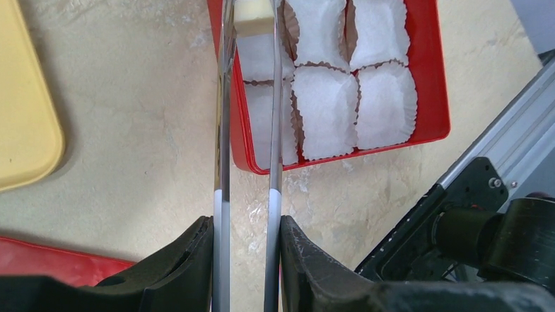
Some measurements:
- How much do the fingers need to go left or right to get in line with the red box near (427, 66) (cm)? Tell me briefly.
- Taken left-right from the claw, the red box near (427, 66) is located 17 cm right.
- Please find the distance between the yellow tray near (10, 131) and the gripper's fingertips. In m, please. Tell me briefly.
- Measured from the fingertips, the yellow tray near (10, 131) is 0.22 m away.
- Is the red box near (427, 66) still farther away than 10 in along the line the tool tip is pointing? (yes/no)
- No
